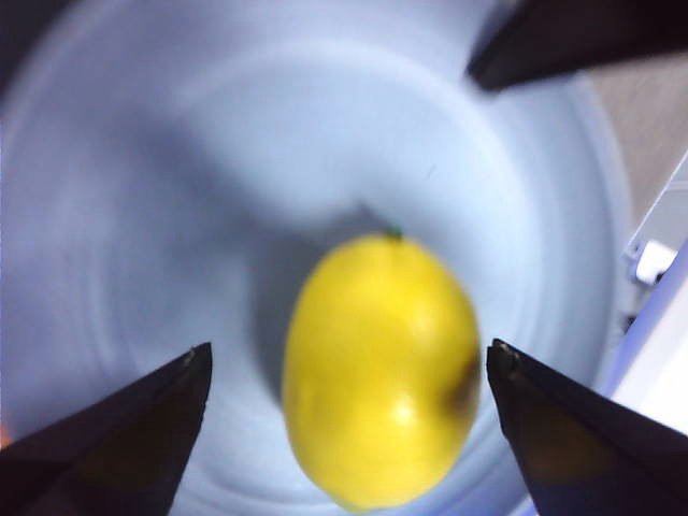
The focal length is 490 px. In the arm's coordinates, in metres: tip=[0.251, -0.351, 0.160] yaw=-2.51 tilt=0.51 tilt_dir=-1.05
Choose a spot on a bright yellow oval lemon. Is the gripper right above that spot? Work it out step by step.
Bright yellow oval lemon: at (381, 370)
Spot straight below the gripper: (349, 355)
Gap right in the picture ≈ 0.009 m
Gap up in the picture ≈ -0.004 m
Picture right, in the arm's axes = (cos(yaw), sin(yaw)) = (cos(-2.51), sin(-2.51)) = (-0.807, -0.590)
Picture up, in the arm's axes = (-sin(yaw), cos(yaw)) = (0.590, -0.807)
Move = gap right × picture right + gap up × picture up = 0.009 × (-0.807, -0.590) + (-0.004) × (0.590, -0.807) = (-0.010, -0.002) m
Goal = tip + move = (0.251, -0.351) + (-0.010, -0.002) = (0.241, -0.353) m
Length of the move = √((-0.010)² + (-0.002)²) = 0.010 m
Lined up (within 0.02 m)? 0.010 < 0.02, so yes
